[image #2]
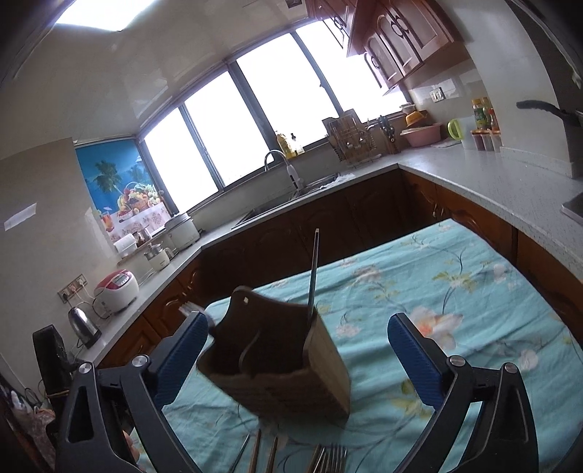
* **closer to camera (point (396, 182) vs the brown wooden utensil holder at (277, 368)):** brown wooden utensil holder at (277, 368)
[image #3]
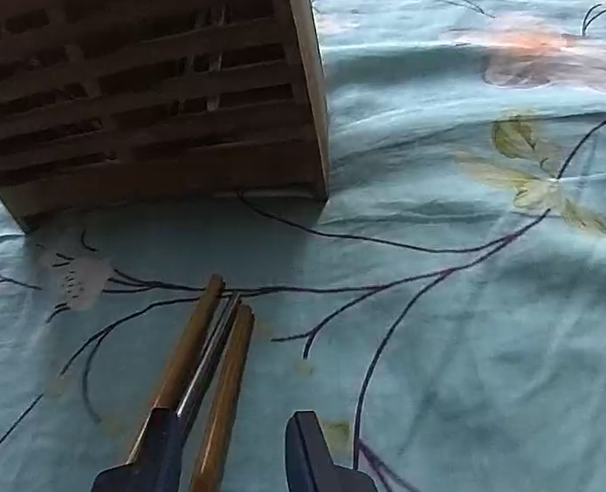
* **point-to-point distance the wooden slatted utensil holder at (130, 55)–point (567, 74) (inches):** 8.0
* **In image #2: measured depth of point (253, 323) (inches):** 9.7
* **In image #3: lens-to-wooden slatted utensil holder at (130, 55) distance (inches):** 6.4
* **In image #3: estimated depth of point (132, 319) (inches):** 6.9
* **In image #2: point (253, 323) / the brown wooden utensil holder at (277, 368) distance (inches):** 2.3
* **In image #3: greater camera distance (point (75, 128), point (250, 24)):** point (75, 128)
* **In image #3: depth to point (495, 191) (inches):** 7.4
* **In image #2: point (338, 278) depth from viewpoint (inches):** 19.4
